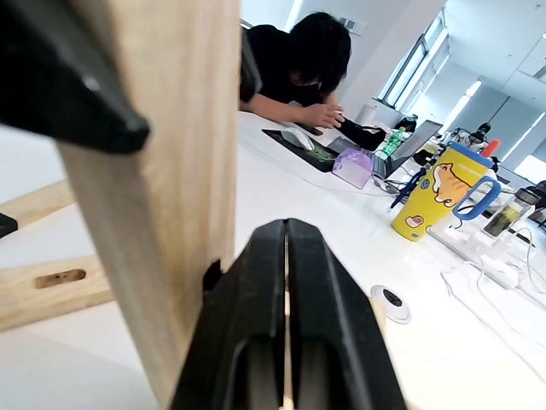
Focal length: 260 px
[request] Compute the depth of the held leg seen at (162, 171) in camera coordinates. A rough figure will do.
[reply] 6cm.
[request] What margin of depth does the surface at (78, 327) have over the surface at (101, 218)? A rough figure will do.
[reply] Just about 10cm.
[request] Measure how far the held leg seen at (162, 171) and the surface at (380, 202) are from each other. A rough figure will do.
[reply] My estimate is 53cm.
[request] How far from the camera would you say the surface at (57, 339) is? A rough figure will do.
[reply] 15cm from the camera.
[request] Find the distance between the surface at (139, 69) and the camera. A rough figure will do.
[reply] About 5cm from the camera.
[request] Does the surface at (370, 215) or the surface at (435, 318) sit farther from the camera?
[reply] The more distant is the surface at (370, 215).
